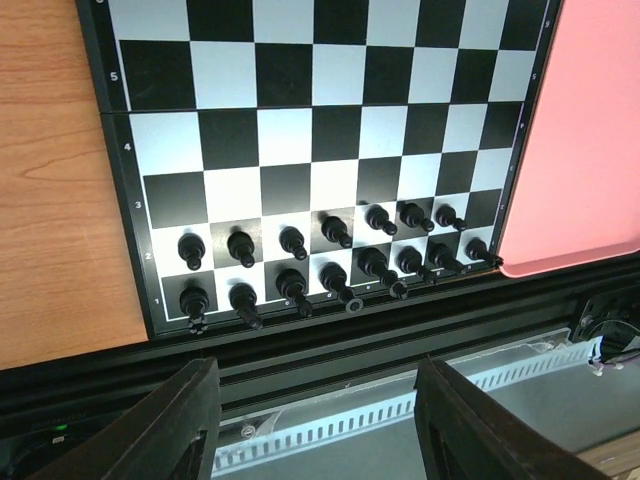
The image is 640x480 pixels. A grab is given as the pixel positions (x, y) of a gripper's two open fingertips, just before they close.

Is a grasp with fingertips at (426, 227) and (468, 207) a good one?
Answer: Yes

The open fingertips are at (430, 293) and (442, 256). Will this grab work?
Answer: No

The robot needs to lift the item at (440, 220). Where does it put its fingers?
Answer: [[445, 199], [449, 235]]

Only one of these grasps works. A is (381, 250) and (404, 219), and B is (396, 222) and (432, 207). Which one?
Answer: B

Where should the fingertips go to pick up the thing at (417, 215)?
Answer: [[392, 235], [436, 201]]

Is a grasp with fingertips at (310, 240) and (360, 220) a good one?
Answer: Yes

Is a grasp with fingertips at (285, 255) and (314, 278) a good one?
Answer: No

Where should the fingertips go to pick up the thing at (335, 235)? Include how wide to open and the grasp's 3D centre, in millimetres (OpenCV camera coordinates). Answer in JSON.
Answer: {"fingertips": [[317, 249], [352, 212]], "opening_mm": 33, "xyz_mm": [12, -7, 257]}

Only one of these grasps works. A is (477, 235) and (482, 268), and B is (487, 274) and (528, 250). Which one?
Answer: A

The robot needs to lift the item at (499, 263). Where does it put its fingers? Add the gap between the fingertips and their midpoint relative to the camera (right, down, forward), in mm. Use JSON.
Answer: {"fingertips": [[478, 236], [481, 266]], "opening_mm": 31, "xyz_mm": [132, 8, 313]}

